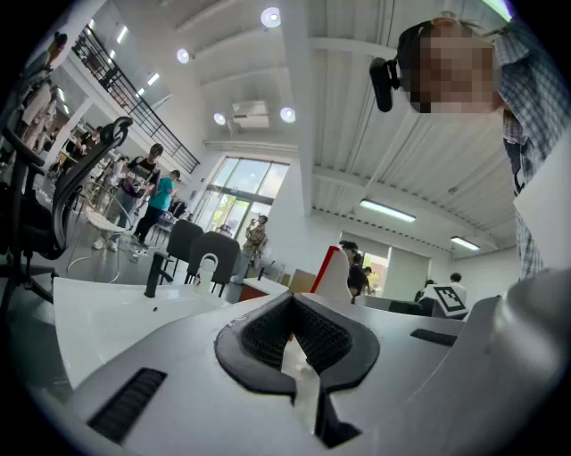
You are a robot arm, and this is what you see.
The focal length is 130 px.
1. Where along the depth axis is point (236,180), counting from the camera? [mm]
5241 millimetres or so.
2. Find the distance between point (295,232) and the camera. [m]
Looks like 4.006 metres.
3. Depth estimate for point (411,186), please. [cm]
It's about 186.2 centimetres away.
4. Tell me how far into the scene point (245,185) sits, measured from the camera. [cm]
It's about 510.8 centimetres away.
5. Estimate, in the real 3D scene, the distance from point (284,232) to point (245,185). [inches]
The distance is about 103.9 inches.
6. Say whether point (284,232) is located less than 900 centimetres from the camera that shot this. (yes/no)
yes
